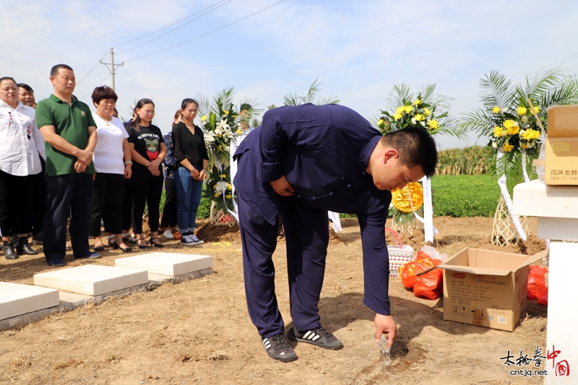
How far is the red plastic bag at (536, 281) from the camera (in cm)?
413.3
